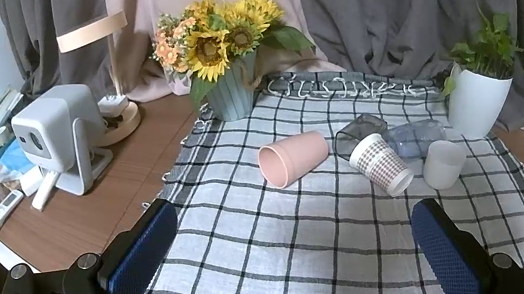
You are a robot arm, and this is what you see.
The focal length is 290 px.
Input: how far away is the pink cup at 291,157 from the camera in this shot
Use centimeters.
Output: 43.0cm.
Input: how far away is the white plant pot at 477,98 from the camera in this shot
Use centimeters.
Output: 48.6cm.
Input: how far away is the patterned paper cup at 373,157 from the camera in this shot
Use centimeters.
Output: 43.4cm.
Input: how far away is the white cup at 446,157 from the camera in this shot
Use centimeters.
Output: 41.1cm.
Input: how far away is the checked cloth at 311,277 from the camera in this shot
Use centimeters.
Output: 32.3cm.
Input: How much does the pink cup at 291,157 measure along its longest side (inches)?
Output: 4.7in.
